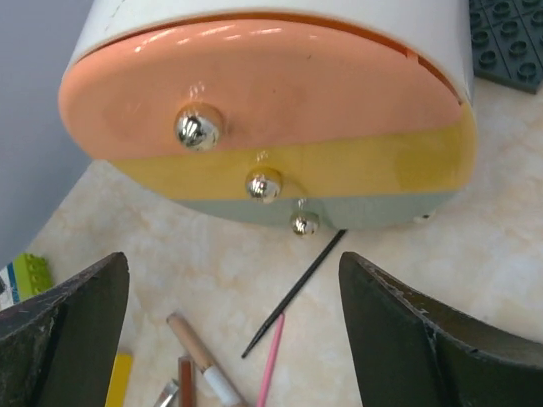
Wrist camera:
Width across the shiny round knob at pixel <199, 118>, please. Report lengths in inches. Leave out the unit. 0.8
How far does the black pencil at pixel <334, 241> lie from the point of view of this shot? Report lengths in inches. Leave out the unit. 14.6
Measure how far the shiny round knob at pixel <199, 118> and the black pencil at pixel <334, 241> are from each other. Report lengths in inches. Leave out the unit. 8.4
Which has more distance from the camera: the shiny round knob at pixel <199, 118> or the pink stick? pink stick
